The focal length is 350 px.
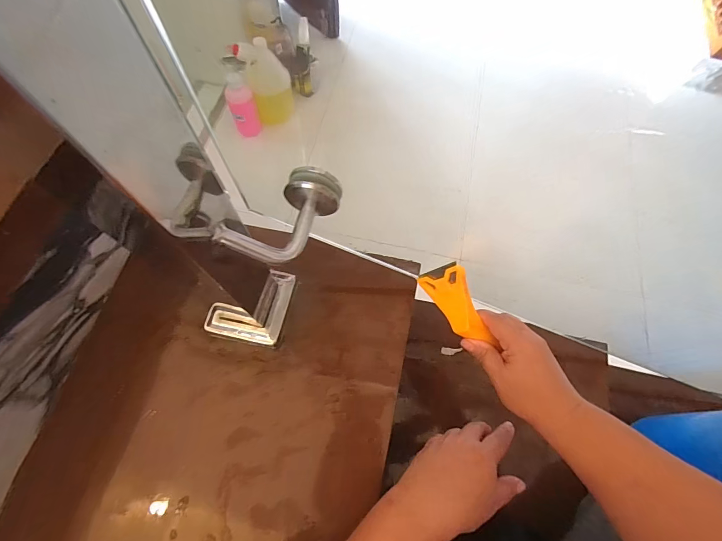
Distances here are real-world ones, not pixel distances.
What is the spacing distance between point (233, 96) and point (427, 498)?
1.334 m

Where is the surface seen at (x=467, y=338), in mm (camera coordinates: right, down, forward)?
(104, 66, 344)

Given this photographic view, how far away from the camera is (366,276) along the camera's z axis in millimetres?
412

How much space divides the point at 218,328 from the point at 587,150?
5.707 ft

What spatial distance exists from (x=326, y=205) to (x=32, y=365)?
0.317 m

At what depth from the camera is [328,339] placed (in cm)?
39.3

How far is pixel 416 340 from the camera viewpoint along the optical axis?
539 millimetres

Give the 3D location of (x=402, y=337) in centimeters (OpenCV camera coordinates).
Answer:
(4.5, 7.4, 38.6)

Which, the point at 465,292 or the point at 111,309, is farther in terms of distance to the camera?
the point at 111,309

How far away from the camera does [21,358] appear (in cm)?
31.3

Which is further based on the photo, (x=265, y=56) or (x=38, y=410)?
(x=265, y=56)

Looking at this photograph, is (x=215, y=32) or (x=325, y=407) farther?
(x=215, y=32)

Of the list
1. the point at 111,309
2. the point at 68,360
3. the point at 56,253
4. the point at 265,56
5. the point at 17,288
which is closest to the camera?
the point at 17,288

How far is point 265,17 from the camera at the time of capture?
148.1cm

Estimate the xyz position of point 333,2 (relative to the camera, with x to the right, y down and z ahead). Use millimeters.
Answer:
(-110, -1075, 1408)

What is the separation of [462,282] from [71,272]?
38.0 cm

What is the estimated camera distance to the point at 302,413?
14.15 inches

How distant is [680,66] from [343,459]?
7.224 feet

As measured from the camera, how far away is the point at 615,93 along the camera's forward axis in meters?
1.561

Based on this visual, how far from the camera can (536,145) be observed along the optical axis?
162.7cm

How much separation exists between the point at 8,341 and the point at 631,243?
1.609 metres

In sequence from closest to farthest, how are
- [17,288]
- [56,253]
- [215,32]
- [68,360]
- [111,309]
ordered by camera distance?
[17,288] < [56,253] < [68,360] < [111,309] < [215,32]

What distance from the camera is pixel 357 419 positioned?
359 mm
